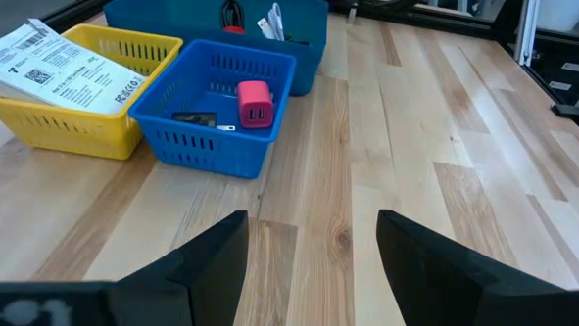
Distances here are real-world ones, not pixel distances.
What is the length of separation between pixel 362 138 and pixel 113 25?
0.995 ft

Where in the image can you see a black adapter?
(198, 118)

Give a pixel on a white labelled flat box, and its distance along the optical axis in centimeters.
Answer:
[55,69], 25.7 centimeters

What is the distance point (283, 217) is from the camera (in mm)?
253

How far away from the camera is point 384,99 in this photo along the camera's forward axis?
418mm

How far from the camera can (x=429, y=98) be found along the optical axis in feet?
1.434

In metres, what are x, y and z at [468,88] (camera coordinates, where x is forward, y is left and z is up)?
(0.478, -0.270, 0.112)

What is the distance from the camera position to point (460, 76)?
505mm

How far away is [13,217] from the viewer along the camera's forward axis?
0.722 ft

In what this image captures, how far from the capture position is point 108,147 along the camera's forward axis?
0.257 metres

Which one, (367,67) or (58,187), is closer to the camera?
(58,187)

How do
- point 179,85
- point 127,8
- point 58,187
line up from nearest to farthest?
point 58,187 < point 179,85 < point 127,8

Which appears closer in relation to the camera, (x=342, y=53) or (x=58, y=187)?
(x=58, y=187)

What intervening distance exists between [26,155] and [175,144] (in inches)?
5.14

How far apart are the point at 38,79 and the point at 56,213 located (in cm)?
10.4

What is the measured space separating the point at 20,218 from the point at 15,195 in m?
0.026

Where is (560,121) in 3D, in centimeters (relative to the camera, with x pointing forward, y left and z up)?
(43.9, -37.6, 5.7)

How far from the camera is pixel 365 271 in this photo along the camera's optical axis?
22.7cm

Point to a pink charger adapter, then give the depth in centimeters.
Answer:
(257, 103), 30.7 centimeters

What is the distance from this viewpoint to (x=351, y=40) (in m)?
0.558
